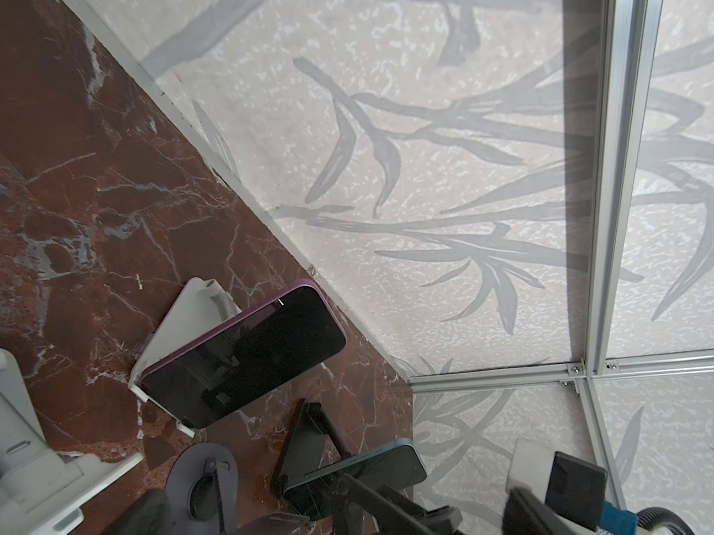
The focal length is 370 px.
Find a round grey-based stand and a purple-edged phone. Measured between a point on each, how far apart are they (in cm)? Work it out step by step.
Round grey-based stand: pixel (197, 488), depth ≈ 31.8 cm
Purple-edged phone: pixel (279, 338), depth ≈ 27.5 cm
Difference in the image plane ≈ 14.6 cm
Depth difference = 31.8 - 27.5 = 4.3 cm
Distance = sqrt(difference in the image plane^2 + depth difference^2) = sqrt(14.6^2 + 4.3^2) = 15.2 cm
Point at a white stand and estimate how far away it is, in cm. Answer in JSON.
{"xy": [205, 306], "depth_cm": 35.0}
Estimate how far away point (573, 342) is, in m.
0.740
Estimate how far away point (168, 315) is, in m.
0.316
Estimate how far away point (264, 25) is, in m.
0.331
